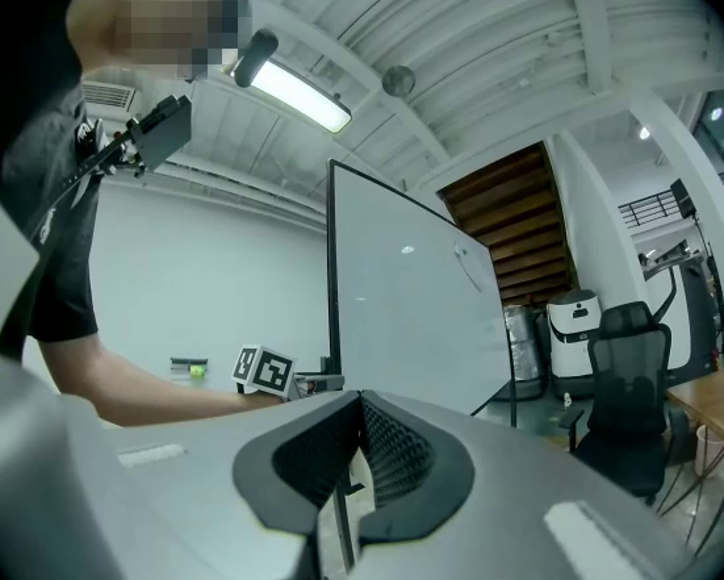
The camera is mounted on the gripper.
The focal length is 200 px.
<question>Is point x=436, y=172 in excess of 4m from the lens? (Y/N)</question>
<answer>N</answer>
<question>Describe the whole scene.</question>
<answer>Dark, textured gripper fingers are at the bottom, and a person in a dark short-sleeved top stands on the left near a cube with black-and-white markers. A large whiteboard stands in the middle, with a black office chair and a white machine to its right. Brown wooden steps rise behind them, and a bright light hangs from the white ceiling.</answer>
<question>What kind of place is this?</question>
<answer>It is an indoor workspace with white walls and a high white ceiling with exposed beams.</answer>
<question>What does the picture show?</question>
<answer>A wide-angle view over a gripper shows a person in dark clothing beside a whiteboard in a bright workspace.</answer>
